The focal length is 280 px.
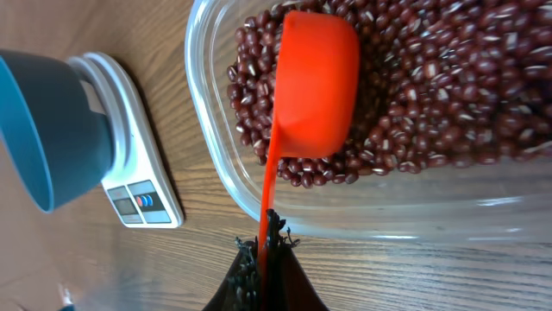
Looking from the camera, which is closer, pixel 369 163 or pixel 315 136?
pixel 315 136

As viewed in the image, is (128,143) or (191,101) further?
(128,143)

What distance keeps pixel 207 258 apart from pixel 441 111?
0.280 meters

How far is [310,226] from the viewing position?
0.685 feet

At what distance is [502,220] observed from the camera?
0.446 feet

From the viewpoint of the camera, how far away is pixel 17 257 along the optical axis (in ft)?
2.771

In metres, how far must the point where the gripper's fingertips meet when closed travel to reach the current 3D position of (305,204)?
0.115

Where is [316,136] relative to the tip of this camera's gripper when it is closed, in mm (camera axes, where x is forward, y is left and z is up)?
(12, -16, 41)

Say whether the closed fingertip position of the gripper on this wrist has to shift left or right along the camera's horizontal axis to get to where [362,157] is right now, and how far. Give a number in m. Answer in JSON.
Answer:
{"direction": "right", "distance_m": 0.043}

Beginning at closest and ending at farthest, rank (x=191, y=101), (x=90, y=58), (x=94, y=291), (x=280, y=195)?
1. (x=280, y=195)
2. (x=191, y=101)
3. (x=90, y=58)
4. (x=94, y=291)

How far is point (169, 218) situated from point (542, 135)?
1.018 ft

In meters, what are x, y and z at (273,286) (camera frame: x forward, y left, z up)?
(0.071, 0.000, -0.034)

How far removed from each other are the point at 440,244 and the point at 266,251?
12.5cm

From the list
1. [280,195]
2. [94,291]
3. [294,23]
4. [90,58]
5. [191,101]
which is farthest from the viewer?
[94,291]

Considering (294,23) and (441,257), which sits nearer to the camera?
(294,23)

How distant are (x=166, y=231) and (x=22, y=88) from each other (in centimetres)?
21.4

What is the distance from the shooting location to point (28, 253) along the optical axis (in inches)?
34.08

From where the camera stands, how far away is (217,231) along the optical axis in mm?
287

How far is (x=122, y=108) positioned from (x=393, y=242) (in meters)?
0.280

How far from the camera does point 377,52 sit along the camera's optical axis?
12.5 centimetres

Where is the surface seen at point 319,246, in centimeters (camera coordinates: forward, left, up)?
(21.1, -3.5, -7.0)

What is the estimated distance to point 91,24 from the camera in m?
0.342

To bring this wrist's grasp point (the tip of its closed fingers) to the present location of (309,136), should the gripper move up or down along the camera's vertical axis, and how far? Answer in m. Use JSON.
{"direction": "up", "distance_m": 0.041}

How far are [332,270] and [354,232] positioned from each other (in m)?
0.041

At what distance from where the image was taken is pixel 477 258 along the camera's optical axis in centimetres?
14.7

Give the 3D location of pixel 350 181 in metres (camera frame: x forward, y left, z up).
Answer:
(0.138, -0.038, -0.014)

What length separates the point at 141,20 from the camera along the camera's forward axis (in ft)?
0.908
